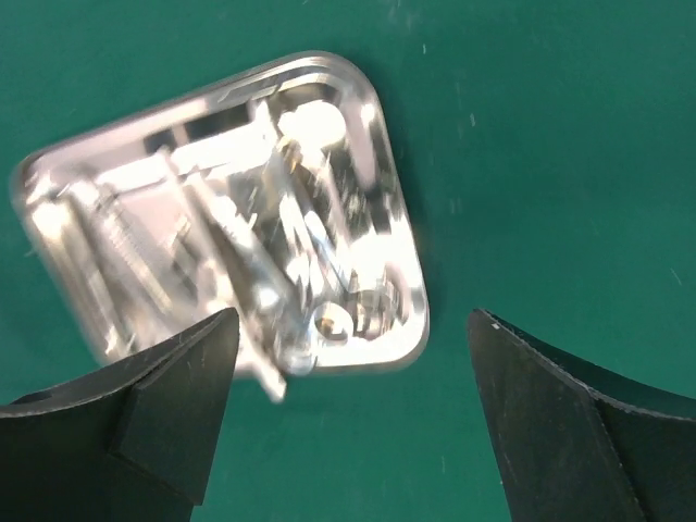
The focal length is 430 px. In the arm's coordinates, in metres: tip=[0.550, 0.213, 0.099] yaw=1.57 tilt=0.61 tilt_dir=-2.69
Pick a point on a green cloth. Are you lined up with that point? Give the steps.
Green cloth: at (542, 116)
Going straight down, the gripper lands at: (399, 254)
Gap right in the image ~ 0.060 m
Gap up in the image ~ 0.067 m
Image right, in the arm's axes = (cos(yaw), sin(yaw)) = (cos(1.57), sin(1.57)) = (0.001, 1.000)
Image up, in the arm's axes = (-sin(yaw), cos(yaw)) = (-1.000, 0.001)
Move = gap right * image right + gap up * image up = 0.060 * (0.001, 1.000) + 0.067 * (-1.000, 0.001) = (-0.067, 0.060) m
Goal = tip + move = (0.550, 0.213) + (-0.067, 0.060) = (0.483, 0.273) m
Length of the move = sqrt((-0.067)**2 + 0.060**2) = 0.090 m
Lined up (within 0.02 m)? 0.090 >= 0.02, so no
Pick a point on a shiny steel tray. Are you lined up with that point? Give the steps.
Shiny steel tray: at (247, 195)
Going straight down, the gripper lands at: (399, 254)
Gap right in the image ~ -0.084 m
Gap up in the image ~ 0.027 m
Image right, in the arm's axes = (cos(yaw), sin(yaw)) = (cos(1.57), sin(1.57)) = (0.001, 1.000)
Image up, in the arm's axes = (-sin(yaw), cos(yaw)) = (-1.000, 0.001)
Move = gap right * image right + gap up * image up = -0.084 * (0.001, 1.000) + 0.027 * (-1.000, 0.001) = (-0.027, -0.084) m
Goal = tip + move = (0.550, 0.213) + (-0.027, -0.084) = (0.523, 0.129) m
Length of the move = sqrt((-0.027)**2 + (-0.084)**2) = 0.088 m
Lined up (within 0.02 m)? 0.088 >= 0.02, so no
